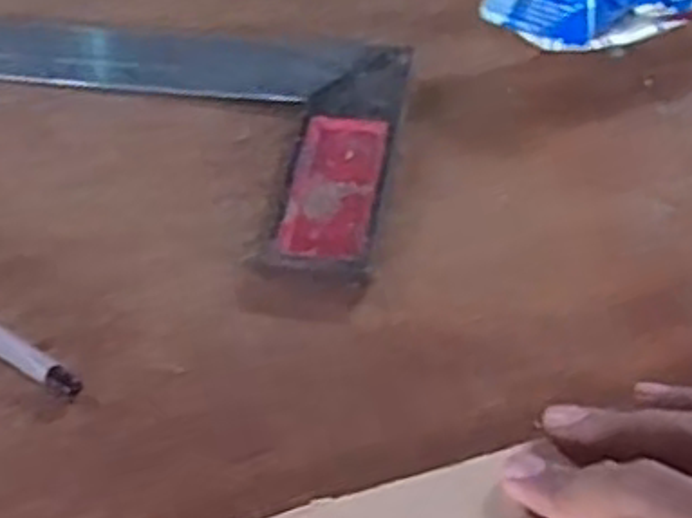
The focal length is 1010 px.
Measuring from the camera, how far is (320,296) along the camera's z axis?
0.38 meters

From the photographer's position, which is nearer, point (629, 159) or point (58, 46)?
point (629, 159)

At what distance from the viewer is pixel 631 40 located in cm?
43.9

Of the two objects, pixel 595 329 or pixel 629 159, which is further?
pixel 629 159

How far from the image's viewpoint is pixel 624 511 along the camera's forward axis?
0.28 m

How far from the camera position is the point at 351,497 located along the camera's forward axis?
1.066 ft

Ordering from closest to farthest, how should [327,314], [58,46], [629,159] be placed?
[327,314], [629,159], [58,46]

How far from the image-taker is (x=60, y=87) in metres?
0.45

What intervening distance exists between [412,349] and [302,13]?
0.622ft

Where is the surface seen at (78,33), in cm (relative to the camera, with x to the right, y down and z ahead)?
(-12.1, -10.3, 47.7)

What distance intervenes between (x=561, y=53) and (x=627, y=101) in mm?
38

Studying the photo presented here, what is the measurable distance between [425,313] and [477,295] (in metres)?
0.02

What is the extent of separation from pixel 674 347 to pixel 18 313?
0.797ft

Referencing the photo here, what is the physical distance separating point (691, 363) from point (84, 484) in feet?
0.70

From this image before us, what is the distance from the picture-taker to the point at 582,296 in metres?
0.37

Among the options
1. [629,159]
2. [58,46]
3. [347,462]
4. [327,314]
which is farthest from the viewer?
[58,46]

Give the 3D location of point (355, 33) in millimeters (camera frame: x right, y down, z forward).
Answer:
(5, -102, 462)

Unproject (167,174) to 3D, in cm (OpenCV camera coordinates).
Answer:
(-7.3, -3.5, 42.4)

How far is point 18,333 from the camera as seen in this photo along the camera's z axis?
1.249ft

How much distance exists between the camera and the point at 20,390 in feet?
1.20

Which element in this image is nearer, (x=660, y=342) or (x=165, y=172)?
(x=660, y=342)

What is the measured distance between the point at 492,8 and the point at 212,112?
128 millimetres

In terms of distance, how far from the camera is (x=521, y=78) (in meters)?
0.45
